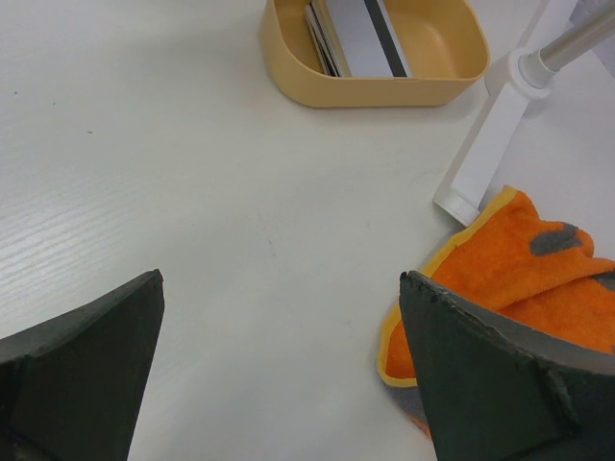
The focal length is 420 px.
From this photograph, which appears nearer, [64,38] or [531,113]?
[64,38]

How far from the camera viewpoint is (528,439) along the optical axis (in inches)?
2.87

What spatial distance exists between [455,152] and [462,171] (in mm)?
37

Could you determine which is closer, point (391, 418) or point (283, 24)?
point (391, 418)

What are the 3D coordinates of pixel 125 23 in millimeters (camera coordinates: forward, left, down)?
(294, 133, -151)

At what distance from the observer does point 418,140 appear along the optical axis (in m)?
0.358

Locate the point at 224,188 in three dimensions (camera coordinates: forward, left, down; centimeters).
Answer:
(28.3, 5.7, -2.9)

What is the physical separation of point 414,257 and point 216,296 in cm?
15.3

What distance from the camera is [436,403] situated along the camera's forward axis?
115 mm

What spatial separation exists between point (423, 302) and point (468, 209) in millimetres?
213

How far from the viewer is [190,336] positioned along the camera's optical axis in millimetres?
247

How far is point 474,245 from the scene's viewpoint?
13.00 inches

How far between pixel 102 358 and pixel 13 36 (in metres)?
0.272

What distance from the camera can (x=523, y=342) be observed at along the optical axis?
85 mm

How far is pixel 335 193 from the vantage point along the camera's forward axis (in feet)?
1.030

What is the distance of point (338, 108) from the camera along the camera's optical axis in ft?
1.112

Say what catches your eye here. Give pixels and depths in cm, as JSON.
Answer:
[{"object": "crumpled orange patterned cloth", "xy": [552, 279], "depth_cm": 30.9}, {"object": "tan oval shallow dish", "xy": [380, 94], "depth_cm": 32.7}]
